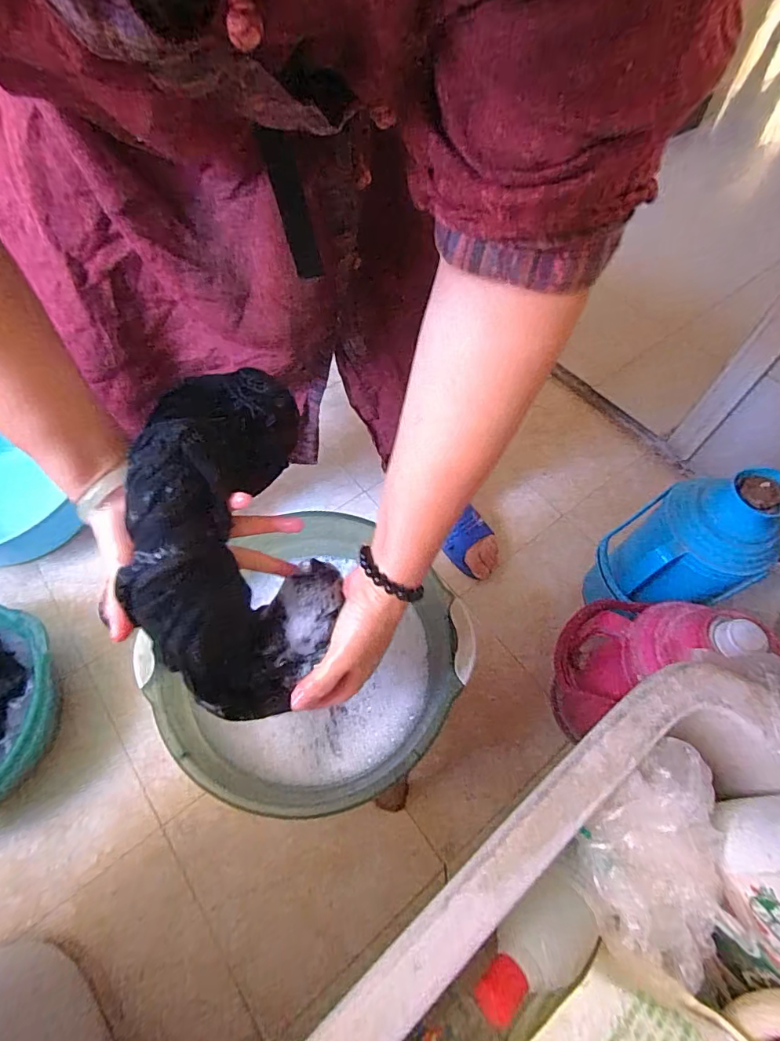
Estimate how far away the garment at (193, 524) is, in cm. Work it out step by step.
Opposite edges: (186, 379), (272, 717)
Actual size ≈ 26.5 cm
Apparent size = √((272 - 186)² + (717 - 379)²) = 349 px
Focal length ≈ 490 px
Depth = focal length × actual size / apparent size = 490 × 26.5 / 349 = 37.2 cm
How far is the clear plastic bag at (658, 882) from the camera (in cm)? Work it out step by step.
Opposite edges: (679, 739), (691, 993)
Actual size ≈ 17.5 cm
Apparent size = √((691 - 679)² + (993 - 739)²) = 254 px
Depth = focal length × actual size / apparent size = 490 × 17.5 / 254 = 33.8 cm
